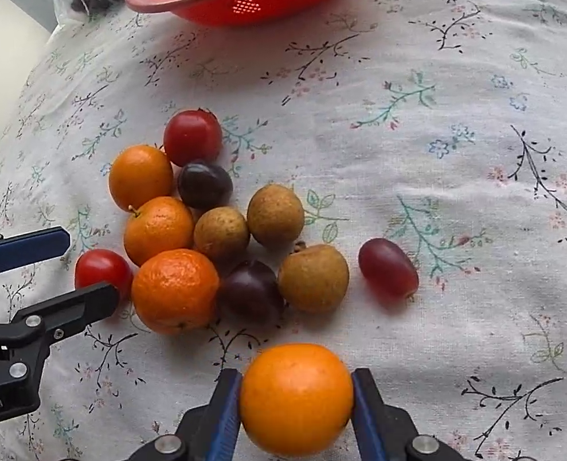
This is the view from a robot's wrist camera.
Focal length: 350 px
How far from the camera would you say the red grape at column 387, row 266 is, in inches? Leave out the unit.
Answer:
5.0
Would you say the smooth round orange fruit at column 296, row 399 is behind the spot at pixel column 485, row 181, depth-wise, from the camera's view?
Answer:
No.
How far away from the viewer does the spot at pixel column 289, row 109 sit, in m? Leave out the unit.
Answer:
0.184
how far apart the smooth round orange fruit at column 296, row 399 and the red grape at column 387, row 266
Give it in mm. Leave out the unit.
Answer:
62
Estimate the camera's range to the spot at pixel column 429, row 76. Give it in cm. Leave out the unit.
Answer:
16.5
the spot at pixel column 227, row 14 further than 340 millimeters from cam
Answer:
No.
